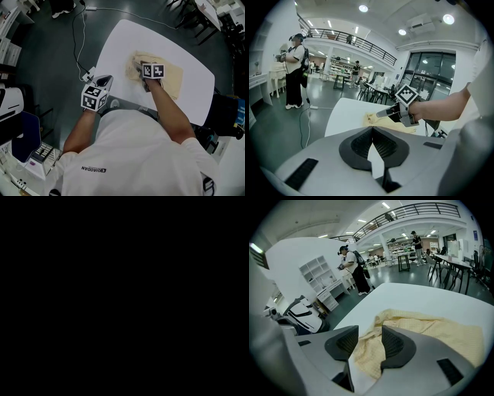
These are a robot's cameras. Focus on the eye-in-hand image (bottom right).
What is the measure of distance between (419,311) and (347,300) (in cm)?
219.0

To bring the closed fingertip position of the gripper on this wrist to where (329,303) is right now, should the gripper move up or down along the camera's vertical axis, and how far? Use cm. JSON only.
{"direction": "down", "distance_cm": 19.3}

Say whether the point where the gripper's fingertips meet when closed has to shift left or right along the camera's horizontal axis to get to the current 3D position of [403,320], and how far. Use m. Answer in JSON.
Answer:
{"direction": "right", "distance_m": 0.116}

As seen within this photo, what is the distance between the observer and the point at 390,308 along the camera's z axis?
258mm

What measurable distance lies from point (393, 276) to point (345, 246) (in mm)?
2029

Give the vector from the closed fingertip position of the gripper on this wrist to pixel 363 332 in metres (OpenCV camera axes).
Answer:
(-0.020, 0.089, 0.101)

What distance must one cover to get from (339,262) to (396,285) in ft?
9.377

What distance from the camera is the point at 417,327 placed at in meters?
0.129

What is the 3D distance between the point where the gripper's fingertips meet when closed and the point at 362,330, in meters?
0.143

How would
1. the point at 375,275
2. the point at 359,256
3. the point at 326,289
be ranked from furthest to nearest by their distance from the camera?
the point at 375,275 > the point at 326,289 > the point at 359,256

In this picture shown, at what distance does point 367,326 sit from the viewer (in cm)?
22.5

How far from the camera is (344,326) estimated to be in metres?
0.262

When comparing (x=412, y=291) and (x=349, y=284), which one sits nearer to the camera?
(x=412, y=291)

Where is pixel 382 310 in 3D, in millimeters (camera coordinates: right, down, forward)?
(59, 64, 266)

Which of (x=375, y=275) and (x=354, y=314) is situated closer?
(x=354, y=314)

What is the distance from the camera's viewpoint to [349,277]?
2.416 meters

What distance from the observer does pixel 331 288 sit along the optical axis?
175.9 centimetres

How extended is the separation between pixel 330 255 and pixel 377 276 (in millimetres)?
2461

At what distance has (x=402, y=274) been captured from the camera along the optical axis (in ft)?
6.983

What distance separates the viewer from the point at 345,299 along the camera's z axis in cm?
219.8

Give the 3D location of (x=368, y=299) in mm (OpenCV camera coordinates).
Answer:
(-9, 16, 371)

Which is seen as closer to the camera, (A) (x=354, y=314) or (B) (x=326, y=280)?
(A) (x=354, y=314)

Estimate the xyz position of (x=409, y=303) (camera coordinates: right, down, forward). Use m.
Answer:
(0.183, 0.031, 0.236)

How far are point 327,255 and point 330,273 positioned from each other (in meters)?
0.825

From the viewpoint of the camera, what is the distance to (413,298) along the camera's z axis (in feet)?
0.819

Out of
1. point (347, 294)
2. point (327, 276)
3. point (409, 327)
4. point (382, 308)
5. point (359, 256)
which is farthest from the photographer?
point (347, 294)

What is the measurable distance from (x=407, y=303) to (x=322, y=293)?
2.007 meters
